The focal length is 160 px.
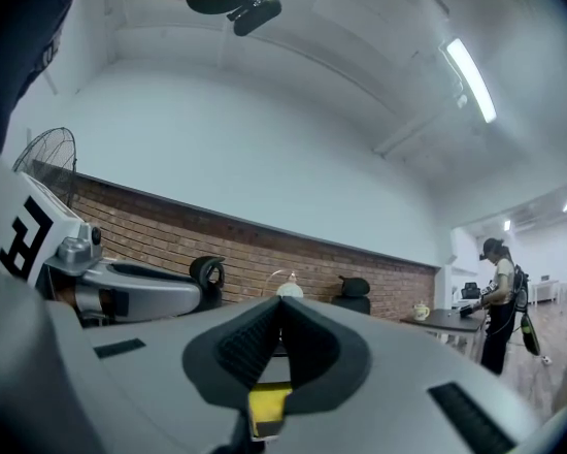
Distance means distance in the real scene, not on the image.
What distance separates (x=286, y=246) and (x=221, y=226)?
0.498 m

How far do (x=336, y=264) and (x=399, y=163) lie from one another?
1.960 m

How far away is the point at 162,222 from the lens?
2.965 feet

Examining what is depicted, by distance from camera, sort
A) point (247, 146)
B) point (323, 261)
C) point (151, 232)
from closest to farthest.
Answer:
point (151, 232) → point (247, 146) → point (323, 261)

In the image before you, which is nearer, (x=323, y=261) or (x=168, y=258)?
(x=168, y=258)

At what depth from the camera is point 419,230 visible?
1.765 metres

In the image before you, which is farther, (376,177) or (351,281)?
(376,177)

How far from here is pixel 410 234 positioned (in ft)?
5.439

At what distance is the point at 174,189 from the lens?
857 mm

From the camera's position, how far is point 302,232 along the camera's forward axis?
3.645 feet

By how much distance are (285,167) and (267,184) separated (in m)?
0.222

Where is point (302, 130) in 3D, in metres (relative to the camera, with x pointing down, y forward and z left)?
(-0.933, 1.348, -0.184)

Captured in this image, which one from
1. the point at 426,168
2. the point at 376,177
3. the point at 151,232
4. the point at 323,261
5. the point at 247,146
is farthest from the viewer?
the point at 426,168

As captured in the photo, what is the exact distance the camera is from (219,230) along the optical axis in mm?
1034

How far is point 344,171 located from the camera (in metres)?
1.425

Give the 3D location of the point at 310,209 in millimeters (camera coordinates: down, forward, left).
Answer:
(-130, 1178, -210)

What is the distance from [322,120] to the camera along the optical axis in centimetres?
149.7

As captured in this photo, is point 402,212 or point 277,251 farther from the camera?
point 402,212

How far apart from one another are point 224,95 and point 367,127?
72.53 inches

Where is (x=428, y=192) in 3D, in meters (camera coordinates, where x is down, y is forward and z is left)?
(-0.610, 2.199, -2.661)

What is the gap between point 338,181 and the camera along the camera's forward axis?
1363 mm

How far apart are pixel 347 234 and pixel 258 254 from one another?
755mm

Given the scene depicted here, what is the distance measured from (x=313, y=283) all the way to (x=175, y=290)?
1.205 m
